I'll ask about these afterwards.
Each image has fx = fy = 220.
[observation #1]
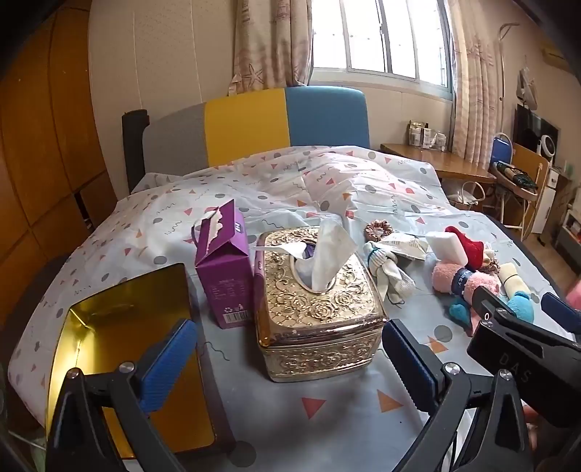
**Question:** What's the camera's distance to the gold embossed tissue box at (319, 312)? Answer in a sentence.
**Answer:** The z-distance from the camera to the gold embossed tissue box at (319, 312) is 0.182 m.

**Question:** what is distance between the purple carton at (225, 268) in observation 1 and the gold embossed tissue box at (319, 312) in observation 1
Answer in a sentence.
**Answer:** The vector from the purple carton at (225, 268) in observation 1 to the gold embossed tissue box at (319, 312) in observation 1 has a length of 0.108 m.

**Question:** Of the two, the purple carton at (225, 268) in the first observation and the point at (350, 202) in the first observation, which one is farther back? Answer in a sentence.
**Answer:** When the purple carton at (225, 268) in the first observation and the point at (350, 202) in the first observation are compared by camera distance, the farther is the point at (350, 202) in the first observation.

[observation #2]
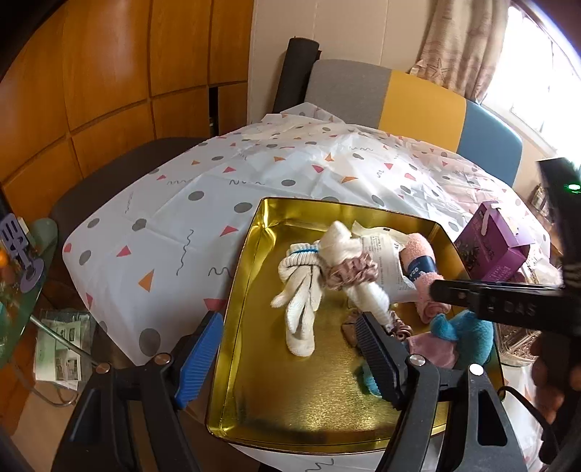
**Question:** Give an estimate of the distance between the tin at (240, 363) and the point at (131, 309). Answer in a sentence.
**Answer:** The distance separating the tin at (240, 363) and the point at (131, 309) is roughly 0.146 m.

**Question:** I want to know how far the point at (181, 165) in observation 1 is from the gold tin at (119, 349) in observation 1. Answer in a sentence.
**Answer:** Going straight from the point at (181, 165) in observation 1 to the gold tin at (119, 349) in observation 1 covers 0.903 m.

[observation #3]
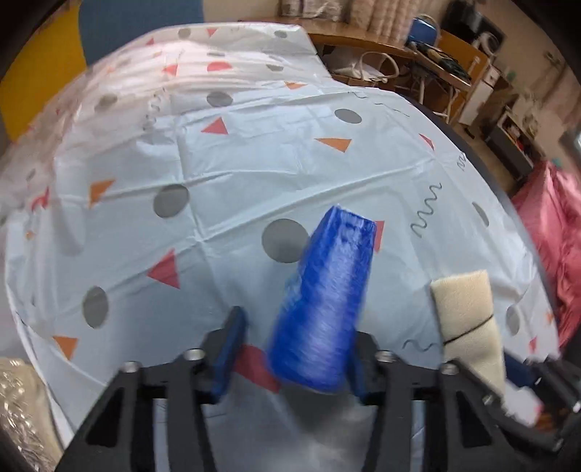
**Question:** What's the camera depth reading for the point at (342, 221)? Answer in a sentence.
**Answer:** The camera is separated from the point at (342, 221) by 0.108 m.

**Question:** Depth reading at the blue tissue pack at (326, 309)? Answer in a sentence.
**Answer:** The blue tissue pack at (326, 309) is at a depth of 0.091 m.

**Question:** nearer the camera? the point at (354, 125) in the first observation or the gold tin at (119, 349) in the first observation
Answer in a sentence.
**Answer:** Of the point at (354, 125) in the first observation and the gold tin at (119, 349) in the first observation, the one in front from the camera's view is the gold tin at (119, 349) in the first observation.

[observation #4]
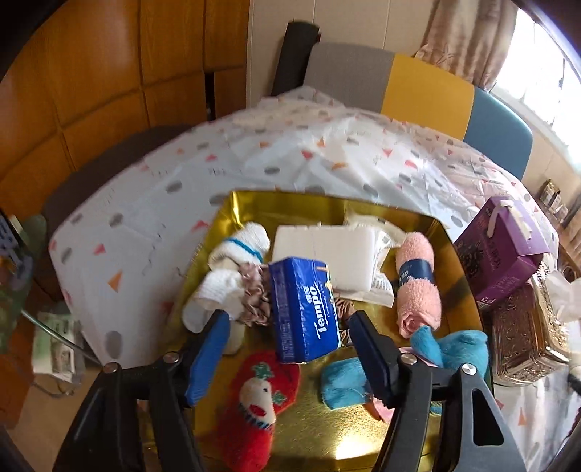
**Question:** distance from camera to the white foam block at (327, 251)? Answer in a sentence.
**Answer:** Along the camera's viewing axis, the white foam block at (327, 251) is 0.200 m out.

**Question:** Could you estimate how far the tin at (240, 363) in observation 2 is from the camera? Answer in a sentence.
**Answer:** Along the camera's viewing axis, the tin at (240, 363) in observation 2 is 0.186 m out.

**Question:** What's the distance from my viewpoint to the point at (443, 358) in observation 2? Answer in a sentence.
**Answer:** In camera coordinates, the point at (443, 358) in observation 2 has a depth of 0.153 m.

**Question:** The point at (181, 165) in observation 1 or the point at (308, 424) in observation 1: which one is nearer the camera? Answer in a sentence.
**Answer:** Of the point at (181, 165) in observation 1 and the point at (308, 424) in observation 1, the lower depth value goes to the point at (308, 424) in observation 1.

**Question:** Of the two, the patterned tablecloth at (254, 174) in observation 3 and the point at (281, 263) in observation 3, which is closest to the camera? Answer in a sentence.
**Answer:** Comparing how far the patterned tablecloth at (254, 174) in observation 3 and the point at (281, 263) in observation 3 are from the camera, the nearer is the point at (281, 263) in observation 3.

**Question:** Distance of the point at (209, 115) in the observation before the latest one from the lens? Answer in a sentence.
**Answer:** Relative to the camera, the point at (209, 115) in the observation before the latest one sits at a depth of 0.186 m.

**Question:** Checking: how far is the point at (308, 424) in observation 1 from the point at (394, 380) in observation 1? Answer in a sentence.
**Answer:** The point at (308, 424) in observation 1 and the point at (394, 380) in observation 1 are 0.108 m apart.

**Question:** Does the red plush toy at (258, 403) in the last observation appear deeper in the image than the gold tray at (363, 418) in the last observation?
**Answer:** No.

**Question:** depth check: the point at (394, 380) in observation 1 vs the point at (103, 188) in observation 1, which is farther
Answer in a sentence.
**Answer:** Of the two, the point at (394, 380) in observation 1 and the point at (103, 188) in observation 1, the farther is the point at (103, 188) in observation 1.

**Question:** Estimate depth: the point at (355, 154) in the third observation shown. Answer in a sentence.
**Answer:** The point at (355, 154) in the third observation shown appears at a camera distance of 0.182 m.

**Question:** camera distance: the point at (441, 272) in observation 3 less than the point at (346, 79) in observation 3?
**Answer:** Yes.

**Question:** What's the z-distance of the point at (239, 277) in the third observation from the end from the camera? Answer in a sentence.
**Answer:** The distance between the lens and the point at (239, 277) in the third observation from the end is 0.207 m.

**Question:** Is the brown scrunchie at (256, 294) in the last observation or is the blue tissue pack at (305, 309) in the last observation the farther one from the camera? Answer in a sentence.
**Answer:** Given the brown scrunchie at (256, 294) in the last observation and the blue tissue pack at (305, 309) in the last observation, the farther one from the lens is the brown scrunchie.

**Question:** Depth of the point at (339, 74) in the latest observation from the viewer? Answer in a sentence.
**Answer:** The range from the camera to the point at (339, 74) in the latest observation is 0.718 m.

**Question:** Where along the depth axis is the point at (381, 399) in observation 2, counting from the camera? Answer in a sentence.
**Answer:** Looking through the camera, the point at (381, 399) in observation 2 is about 0.163 m away.

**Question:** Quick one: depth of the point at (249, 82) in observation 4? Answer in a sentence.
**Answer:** The distance between the lens and the point at (249, 82) in observation 4 is 1.113 m.

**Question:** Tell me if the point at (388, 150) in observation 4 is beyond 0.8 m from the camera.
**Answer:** No.

